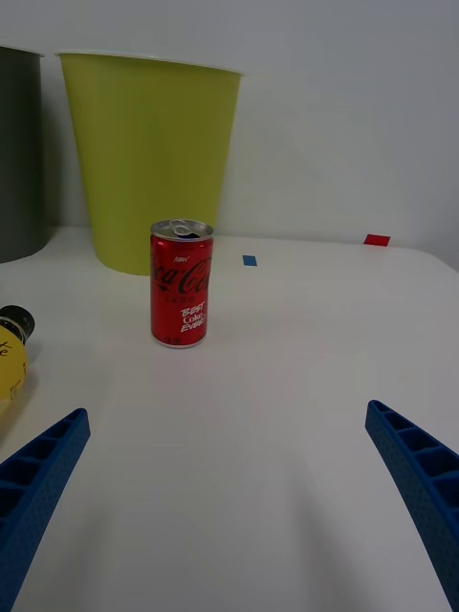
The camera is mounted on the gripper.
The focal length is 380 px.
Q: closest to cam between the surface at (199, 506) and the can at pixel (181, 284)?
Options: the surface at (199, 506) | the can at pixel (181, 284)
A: the surface at (199, 506)
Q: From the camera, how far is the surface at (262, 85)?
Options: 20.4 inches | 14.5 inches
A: 20.4 inches
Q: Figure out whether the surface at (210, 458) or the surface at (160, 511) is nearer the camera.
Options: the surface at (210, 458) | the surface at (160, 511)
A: the surface at (160, 511)
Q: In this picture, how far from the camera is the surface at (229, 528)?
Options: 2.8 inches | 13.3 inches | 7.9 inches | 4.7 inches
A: 7.9 inches
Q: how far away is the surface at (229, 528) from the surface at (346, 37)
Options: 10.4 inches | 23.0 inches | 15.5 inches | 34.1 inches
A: 23.0 inches
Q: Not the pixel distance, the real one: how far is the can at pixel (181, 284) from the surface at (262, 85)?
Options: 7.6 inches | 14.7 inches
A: 14.7 inches
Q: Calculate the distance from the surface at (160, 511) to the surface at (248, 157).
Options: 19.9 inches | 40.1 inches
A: 19.9 inches
